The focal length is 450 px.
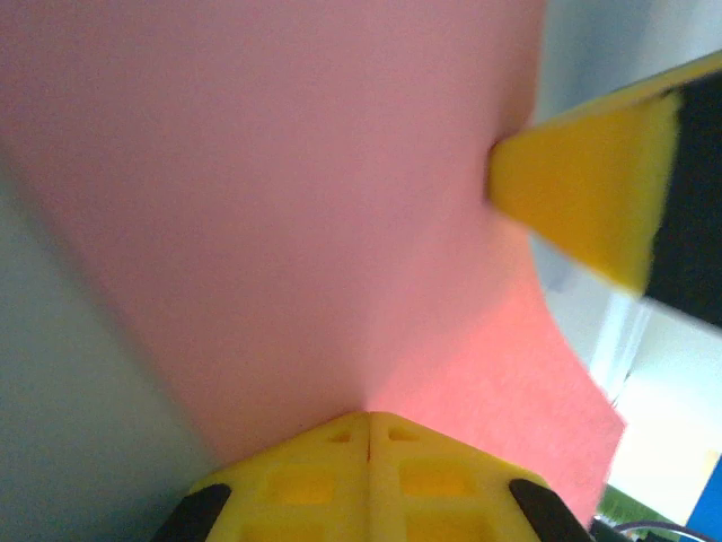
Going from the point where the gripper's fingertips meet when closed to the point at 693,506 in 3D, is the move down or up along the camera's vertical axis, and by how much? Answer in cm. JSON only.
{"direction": "down", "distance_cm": 28.4}

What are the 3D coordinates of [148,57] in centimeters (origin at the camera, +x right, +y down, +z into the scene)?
(-2.1, -2.1, 4.2)

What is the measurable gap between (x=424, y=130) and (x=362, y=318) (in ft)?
0.118

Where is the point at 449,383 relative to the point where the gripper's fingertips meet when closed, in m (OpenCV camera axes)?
(0.022, -0.004, 0.028)

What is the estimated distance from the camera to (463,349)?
12.1cm

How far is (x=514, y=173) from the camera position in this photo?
9.5 centimetres

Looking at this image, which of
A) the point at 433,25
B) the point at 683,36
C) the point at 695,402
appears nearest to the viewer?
the point at 433,25

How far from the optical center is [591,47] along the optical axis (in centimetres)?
12.3

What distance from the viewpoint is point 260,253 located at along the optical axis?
0.061 m

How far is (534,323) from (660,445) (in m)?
0.624

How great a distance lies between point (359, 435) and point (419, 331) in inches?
1.17

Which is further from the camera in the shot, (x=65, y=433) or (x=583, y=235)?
(x=583, y=235)

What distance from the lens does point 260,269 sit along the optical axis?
6.2 cm

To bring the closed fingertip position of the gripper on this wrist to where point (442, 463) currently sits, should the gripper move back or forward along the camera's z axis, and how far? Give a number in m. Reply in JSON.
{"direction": "back", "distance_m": 0.023}

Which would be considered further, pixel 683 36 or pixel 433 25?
pixel 683 36

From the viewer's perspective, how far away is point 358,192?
0.234 ft

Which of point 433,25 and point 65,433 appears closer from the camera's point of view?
point 65,433

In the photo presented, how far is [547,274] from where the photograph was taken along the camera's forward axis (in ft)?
0.534

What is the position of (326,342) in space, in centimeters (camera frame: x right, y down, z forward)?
(-0.6, 1.3, 7.8)

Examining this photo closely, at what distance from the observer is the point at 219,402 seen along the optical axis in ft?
0.209

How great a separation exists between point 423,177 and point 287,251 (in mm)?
33

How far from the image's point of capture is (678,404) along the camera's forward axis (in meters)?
0.588

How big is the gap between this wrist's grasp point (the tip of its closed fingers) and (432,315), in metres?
0.030

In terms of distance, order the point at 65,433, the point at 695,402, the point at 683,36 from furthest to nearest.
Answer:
the point at 695,402, the point at 683,36, the point at 65,433

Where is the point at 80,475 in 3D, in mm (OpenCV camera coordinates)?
(-33, 24, 51)

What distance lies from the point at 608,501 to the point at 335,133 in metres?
0.648

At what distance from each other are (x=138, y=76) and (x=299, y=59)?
0.067 ft
